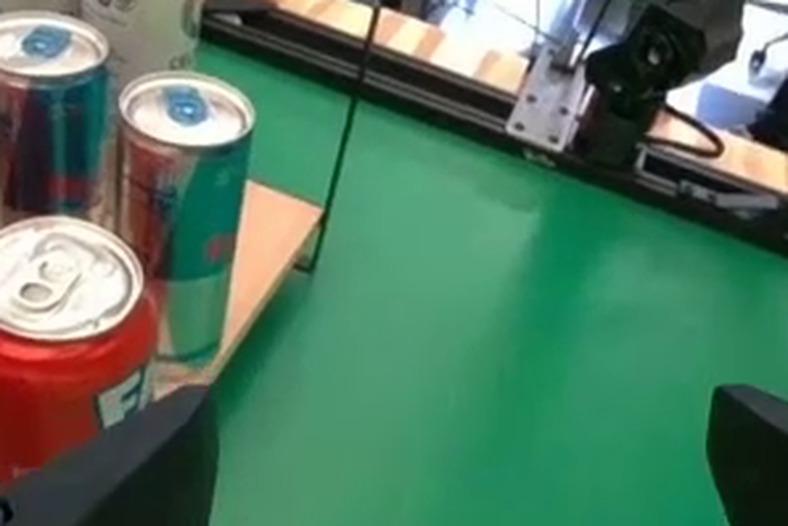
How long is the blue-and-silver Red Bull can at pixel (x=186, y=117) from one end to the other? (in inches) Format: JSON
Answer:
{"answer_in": 5.2}
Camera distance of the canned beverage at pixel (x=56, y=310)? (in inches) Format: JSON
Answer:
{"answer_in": 10.4}
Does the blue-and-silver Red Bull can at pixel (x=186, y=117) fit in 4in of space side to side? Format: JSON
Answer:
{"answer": true}
